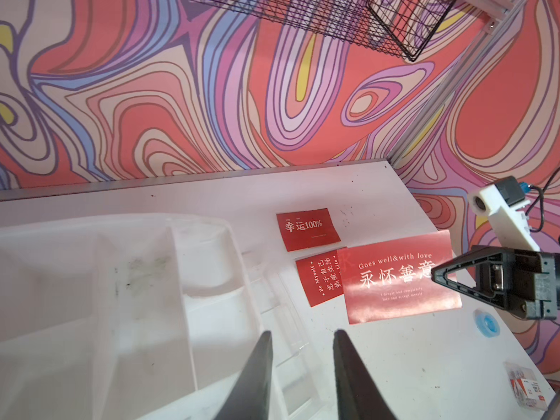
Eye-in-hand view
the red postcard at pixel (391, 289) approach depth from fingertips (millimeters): 178
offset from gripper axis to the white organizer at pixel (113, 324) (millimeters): left by 148, then down by 71
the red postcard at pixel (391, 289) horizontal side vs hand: right
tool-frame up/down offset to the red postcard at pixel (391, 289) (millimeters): down by 146
